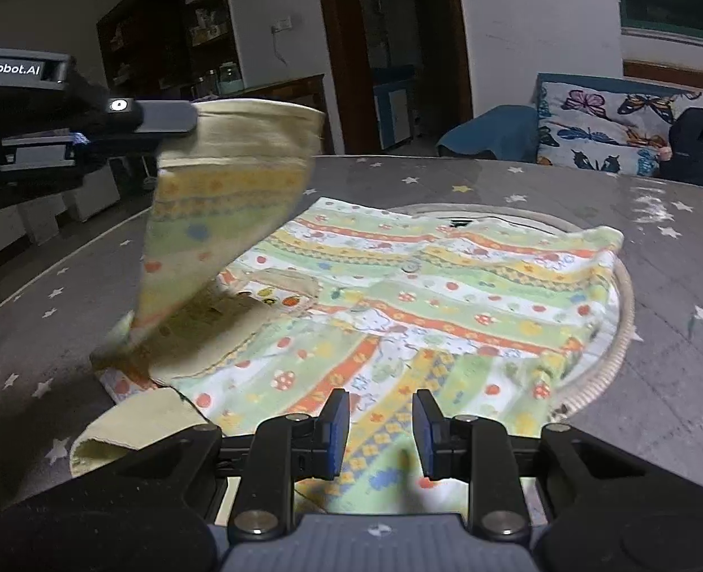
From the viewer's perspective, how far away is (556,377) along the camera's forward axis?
8.47 inches

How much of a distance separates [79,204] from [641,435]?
5.028 meters

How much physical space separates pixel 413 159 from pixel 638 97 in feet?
4.515

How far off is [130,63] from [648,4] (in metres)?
4.903

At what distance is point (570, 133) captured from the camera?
1526 mm

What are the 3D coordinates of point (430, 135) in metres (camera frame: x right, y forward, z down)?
(0.765, 3.924, -1.498)

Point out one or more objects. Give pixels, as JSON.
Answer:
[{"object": "wooden table", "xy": [277, 94]}]

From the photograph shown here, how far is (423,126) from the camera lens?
13.112ft

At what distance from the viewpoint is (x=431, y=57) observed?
3808mm

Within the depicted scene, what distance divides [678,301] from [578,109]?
1618mm

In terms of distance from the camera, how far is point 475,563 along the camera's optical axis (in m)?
0.046

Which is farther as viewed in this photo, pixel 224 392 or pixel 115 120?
pixel 224 392

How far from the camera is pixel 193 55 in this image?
323.7 cm

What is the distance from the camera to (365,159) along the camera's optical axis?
2.478 feet

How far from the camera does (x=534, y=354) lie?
0.243 metres

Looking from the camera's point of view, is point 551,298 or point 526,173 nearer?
point 551,298

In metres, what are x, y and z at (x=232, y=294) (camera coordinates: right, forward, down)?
(-0.103, 0.353, 0.007)

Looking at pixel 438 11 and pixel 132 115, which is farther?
pixel 438 11
